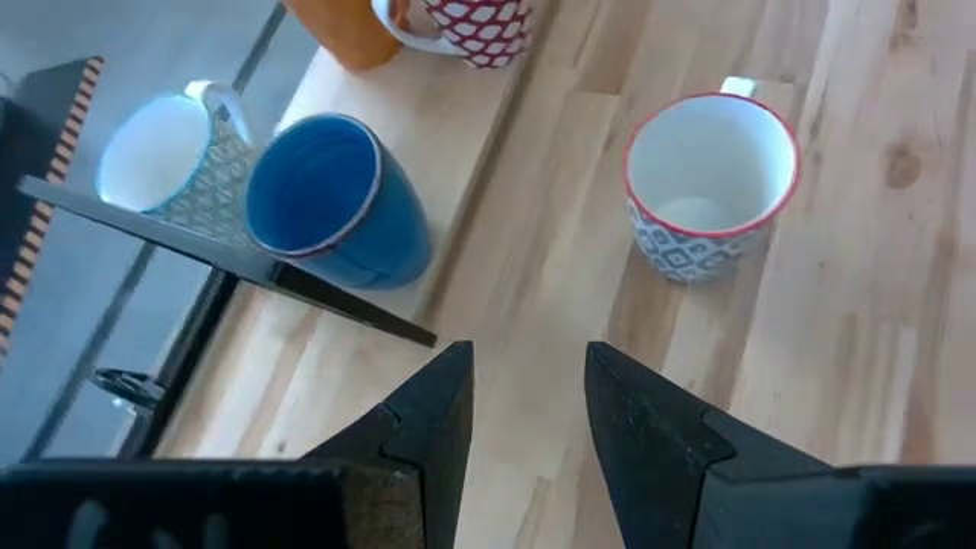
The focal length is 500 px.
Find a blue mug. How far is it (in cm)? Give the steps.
Pixel: (333, 211)
Edge pixels: (259, 160), (431, 243)
Size in the image = sqrt((431 - 259)**2 + (243 - 160)**2) = 191 px
Physical size ~ 11.3 cm
Distance = focal length * physical size / size in the image = 500 * 11.3 / 191 = 29.6 cm
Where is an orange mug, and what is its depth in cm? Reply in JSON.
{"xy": [351, 46], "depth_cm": 39.5}
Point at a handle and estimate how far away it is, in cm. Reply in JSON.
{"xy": [429, 44], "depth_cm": 36.1}
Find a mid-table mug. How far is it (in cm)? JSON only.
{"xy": [712, 151], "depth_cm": 29.4}
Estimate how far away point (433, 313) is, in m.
0.381
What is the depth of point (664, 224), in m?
0.248
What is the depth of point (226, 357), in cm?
42.0
